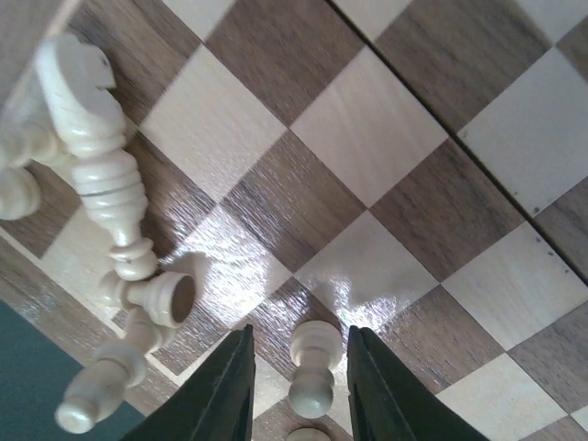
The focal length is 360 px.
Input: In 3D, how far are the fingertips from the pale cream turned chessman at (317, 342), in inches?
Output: 0.4
